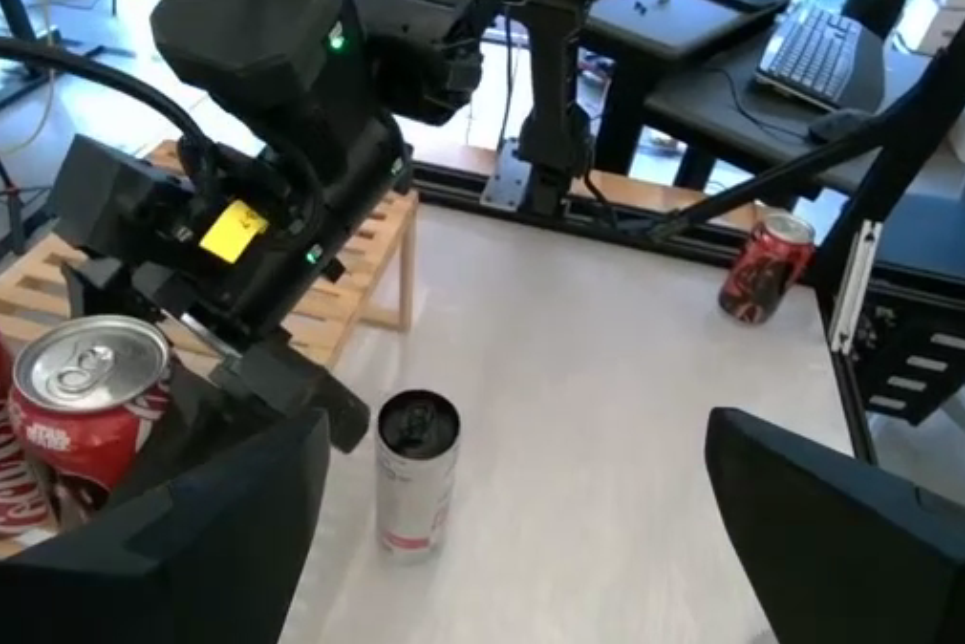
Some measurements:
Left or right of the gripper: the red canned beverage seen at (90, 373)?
left
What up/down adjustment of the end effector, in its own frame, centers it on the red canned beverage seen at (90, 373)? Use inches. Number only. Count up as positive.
-1.7
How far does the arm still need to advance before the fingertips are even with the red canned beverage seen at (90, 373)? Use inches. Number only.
4.7
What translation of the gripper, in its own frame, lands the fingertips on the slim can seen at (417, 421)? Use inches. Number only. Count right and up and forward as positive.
-1.4, -5.5, 10.3
